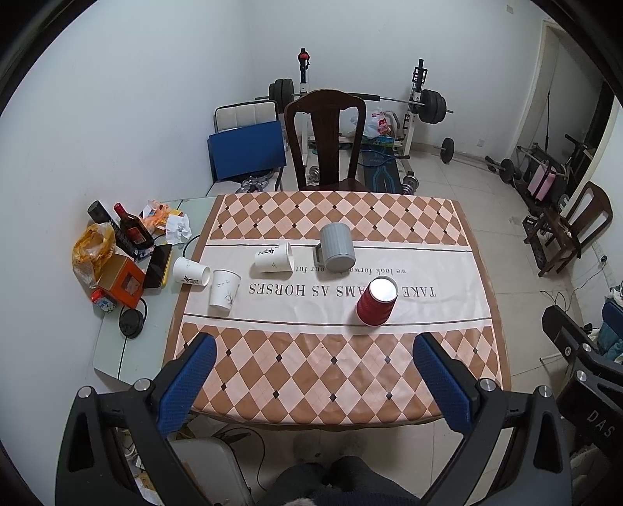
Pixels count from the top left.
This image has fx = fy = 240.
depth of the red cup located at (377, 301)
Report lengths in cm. Around 44.1 cm.
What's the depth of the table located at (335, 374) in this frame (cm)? Approximately 45.6 cm.
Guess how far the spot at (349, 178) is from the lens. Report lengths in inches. Around 51.6 in.
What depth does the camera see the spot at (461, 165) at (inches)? Roughly 83.8 in from the viewpoint.
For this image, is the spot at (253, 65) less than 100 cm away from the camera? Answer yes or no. no
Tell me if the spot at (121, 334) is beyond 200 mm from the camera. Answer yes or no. yes
